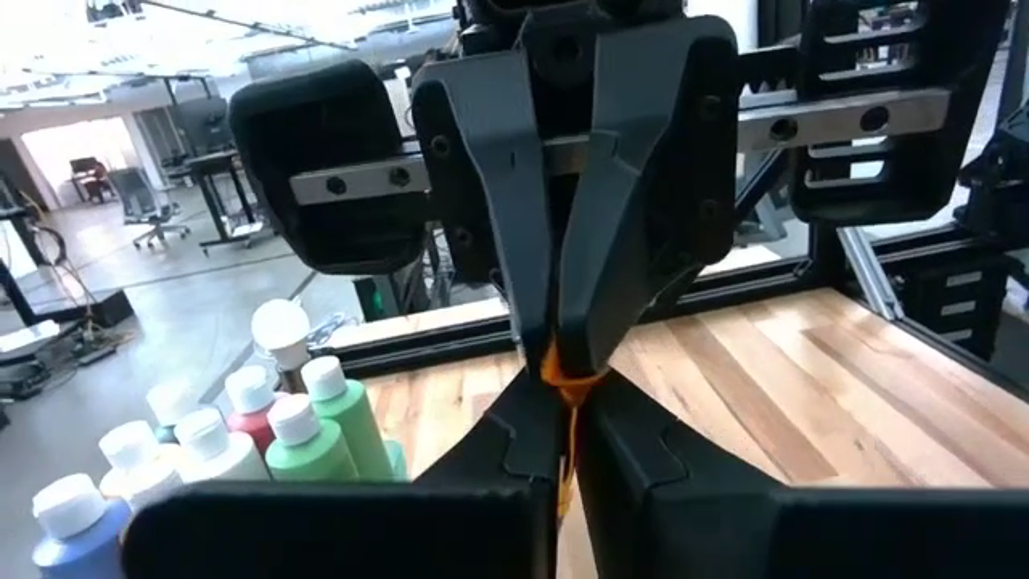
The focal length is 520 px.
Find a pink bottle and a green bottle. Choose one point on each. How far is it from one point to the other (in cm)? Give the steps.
Pink bottle: pixel (248, 386), depth ~ 37.5 cm
Green bottle: pixel (309, 452), depth ~ 32.8 cm
Difference in the image plane ~ 7.2 cm
Depth difference = 37.5 - 32.8 = 4.7 cm
Distance = sqrt(difference in the image plane**2 + depth difference**2) = sqrt(7.2**2 + 4.7**2) = 8.6 cm
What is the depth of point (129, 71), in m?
4.47
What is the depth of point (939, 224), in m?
0.72
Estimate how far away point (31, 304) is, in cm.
383.6
